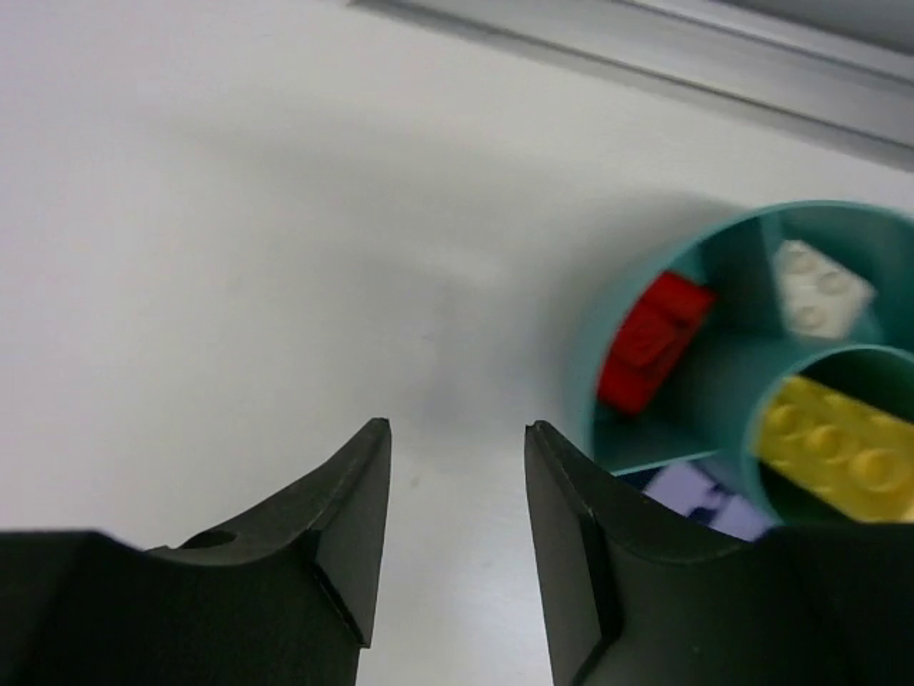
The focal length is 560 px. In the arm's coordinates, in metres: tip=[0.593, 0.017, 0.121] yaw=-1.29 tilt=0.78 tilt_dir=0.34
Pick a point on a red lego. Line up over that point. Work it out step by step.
Red lego: at (664, 320)
Going straight down, the gripper lands at: (476, 373)
Gap right in the image ≈ 0.075 m
Gap up in the image ≈ 0.027 m
Image right, in the arm's axes = (cos(yaw), sin(yaw)) = (cos(-1.29), sin(-1.29)) = (0.277, -0.961)
Image up, in the arm's axes = (-sin(yaw), cos(yaw)) = (0.961, 0.277)
Move = gap right · image right + gap up · image up = 0.075 · (0.277, -0.961) + 0.027 · (0.961, 0.277) = (0.047, -0.065) m
New position = tip + move = (0.593, 0.017) + (0.047, -0.065) = (0.640, -0.048) m
Distance to move = √(0.047² + (-0.065)²) = 0.080 m
Lined up already (within 0.02 m)? 0.080 ≥ 0.02, so no
